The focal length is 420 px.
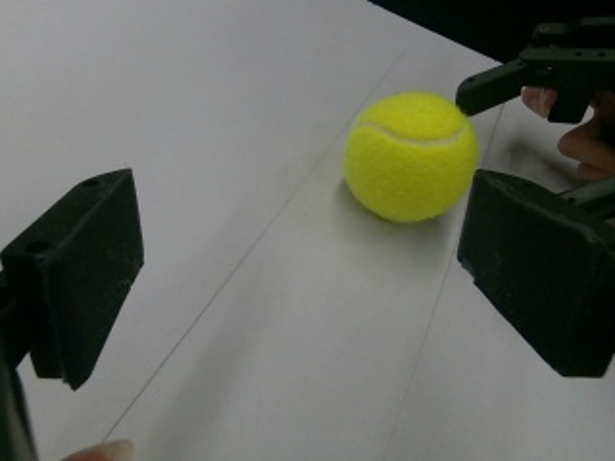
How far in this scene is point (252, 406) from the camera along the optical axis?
6.27 inches

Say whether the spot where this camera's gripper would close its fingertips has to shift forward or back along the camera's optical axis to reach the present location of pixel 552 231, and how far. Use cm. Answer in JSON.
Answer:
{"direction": "back", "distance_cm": 2.8}

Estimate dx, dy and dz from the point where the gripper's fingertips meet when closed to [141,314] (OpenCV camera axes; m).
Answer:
(-0.065, 0.039, 0.059)

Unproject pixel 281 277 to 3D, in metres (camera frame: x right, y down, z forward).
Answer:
(-0.013, 0.022, 0.198)

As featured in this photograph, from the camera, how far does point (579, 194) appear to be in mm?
195

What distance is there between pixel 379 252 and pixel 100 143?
159mm

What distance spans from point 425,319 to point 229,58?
0.217m

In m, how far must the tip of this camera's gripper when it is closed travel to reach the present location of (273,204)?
0.117

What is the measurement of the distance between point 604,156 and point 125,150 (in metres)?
0.286

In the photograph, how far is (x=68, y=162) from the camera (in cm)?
20.1

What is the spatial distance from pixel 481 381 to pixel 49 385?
0.181m

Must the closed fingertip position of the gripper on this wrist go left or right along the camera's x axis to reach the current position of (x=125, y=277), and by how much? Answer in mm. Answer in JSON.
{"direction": "left", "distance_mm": 38}

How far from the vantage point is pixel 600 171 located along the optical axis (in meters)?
0.280

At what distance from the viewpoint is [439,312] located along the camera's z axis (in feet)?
0.699

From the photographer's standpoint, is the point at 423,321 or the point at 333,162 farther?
the point at 333,162

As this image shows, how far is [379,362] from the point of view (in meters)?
0.187

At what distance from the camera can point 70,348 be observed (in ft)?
0.234

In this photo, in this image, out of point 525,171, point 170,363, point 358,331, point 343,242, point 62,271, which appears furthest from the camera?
point 525,171

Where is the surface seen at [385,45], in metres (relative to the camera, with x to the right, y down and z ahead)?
(0.067, -0.161, 0.367)

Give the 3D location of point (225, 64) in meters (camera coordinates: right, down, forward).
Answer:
(-0.057, -0.116, 0.287)

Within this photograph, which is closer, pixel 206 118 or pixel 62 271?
pixel 62 271

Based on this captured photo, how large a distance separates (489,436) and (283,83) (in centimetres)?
23.9

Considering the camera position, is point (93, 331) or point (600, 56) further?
point (600, 56)

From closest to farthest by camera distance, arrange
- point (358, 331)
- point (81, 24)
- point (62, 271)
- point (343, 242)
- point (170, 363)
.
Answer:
point (62, 271) → point (170, 363) → point (358, 331) → point (343, 242) → point (81, 24)

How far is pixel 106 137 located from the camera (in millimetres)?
217

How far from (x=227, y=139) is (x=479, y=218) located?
0.176m

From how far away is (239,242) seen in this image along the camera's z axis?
202 millimetres
